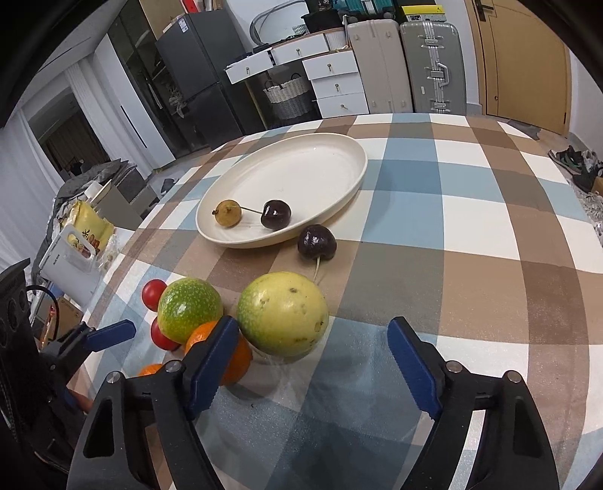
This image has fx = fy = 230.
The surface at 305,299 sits 12.7 centimetres from the camera.
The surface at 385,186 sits 23.8 centimetres from the camera.
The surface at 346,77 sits 131.4 centimetres from the camera.
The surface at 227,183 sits 32.1 centimetres from the camera.
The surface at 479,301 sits 13.4 centimetres from the camera.
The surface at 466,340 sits 12.2 centimetres from the camera.
